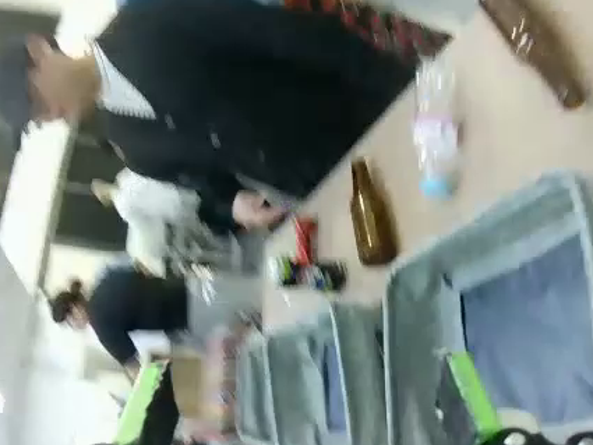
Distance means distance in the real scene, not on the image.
need distance pixel (522, 233) to pixel (180, 233)
Tell me briefly. -> Straight line: 188.7 inches.
which of pixel (327, 183) and pixel (472, 413) does the camera see from farther away
Answer in a sentence. -> My answer is pixel (327, 183).
Give me the range from the camera to pixel (10, 395). Tell me briefly. -> 185.0 inches from the camera.
Next, the distance between pixel (472, 413) and pixel (327, 183). Answer in a sentence. -> I get 36.7 inches.
I want to know how far pixel (196, 242) is from pixel (10, 395). Tell me briefly. -> Close to 109.0 inches.
What distance separates pixel (180, 233) from the camera? Tell me briefly. -> Roughly 198.3 inches from the viewpoint.
depth of pixel (522, 233)
Tell me briefly. -> About 17.9 inches.
What depth would a depth sensor at the camera report for pixel (196, 242)? Tell me briefly. -> Approximately 199.8 inches.
